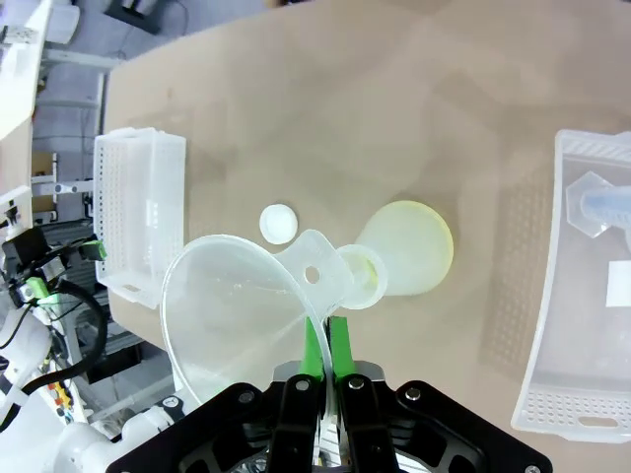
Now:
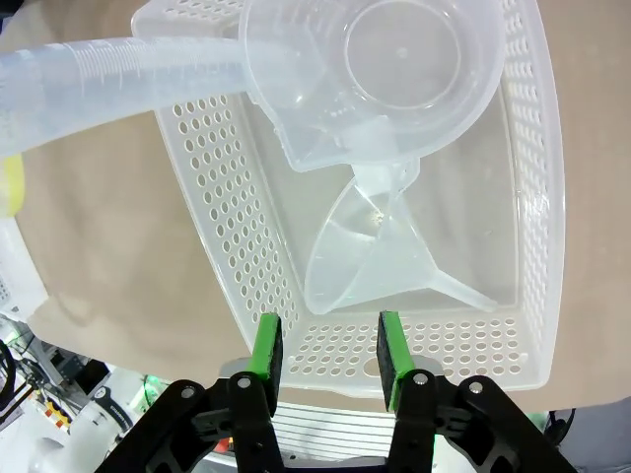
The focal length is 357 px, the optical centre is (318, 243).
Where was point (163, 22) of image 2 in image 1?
[567, 142]
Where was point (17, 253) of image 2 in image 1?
[171, 236]
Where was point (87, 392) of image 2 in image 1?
[91, 381]
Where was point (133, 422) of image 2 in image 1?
hidden
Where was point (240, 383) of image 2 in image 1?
on the gripper
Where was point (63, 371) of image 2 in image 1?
[86, 355]
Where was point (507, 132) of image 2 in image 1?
out of view
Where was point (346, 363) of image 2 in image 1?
[566, 417]
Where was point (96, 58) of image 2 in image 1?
out of view
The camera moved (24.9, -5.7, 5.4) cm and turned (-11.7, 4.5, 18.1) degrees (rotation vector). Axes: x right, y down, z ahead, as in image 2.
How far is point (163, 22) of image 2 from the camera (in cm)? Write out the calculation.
Match in image 1: (567, 142)
Lens distortion: too large to triangulate
Estimated depth ≈ 17.9 cm
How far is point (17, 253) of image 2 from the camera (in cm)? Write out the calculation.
Match in image 1: (171, 236)
Lens distortion: too large to triangulate
Estimated depth ≈ 48.0 cm
